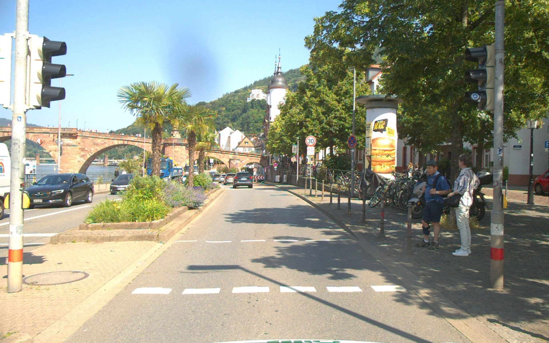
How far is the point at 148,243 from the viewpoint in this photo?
372 inches

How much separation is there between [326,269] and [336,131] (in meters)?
26.4

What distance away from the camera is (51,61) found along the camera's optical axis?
6045mm

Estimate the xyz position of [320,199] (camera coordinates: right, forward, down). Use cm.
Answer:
(186, 2079, 133)

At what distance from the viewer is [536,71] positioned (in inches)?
510

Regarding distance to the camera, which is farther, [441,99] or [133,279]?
[441,99]

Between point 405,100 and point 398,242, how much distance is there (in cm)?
428

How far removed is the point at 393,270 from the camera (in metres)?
6.98

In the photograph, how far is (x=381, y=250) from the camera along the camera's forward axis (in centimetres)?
874

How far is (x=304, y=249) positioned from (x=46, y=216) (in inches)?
417

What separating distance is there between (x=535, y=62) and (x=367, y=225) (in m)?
6.06

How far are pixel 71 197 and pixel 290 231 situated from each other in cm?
1376

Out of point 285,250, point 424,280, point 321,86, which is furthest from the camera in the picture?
point 321,86

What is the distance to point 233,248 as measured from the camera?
8971 mm

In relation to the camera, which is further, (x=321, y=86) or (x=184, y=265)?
(x=321, y=86)

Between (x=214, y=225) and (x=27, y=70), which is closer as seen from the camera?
(x=27, y=70)

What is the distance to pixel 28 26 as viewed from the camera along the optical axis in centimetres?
536

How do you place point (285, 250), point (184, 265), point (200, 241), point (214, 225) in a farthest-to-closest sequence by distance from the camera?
1. point (214, 225)
2. point (200, 241)
3. point (285, 250)
4. point (184, 265)

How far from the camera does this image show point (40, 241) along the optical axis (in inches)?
384

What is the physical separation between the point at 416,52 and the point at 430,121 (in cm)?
1585

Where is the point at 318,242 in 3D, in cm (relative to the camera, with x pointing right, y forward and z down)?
(82, 963, 147)

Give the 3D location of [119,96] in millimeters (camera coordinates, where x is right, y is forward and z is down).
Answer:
(-5205, 15084, -2250)

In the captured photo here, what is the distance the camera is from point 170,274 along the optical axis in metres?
6.68
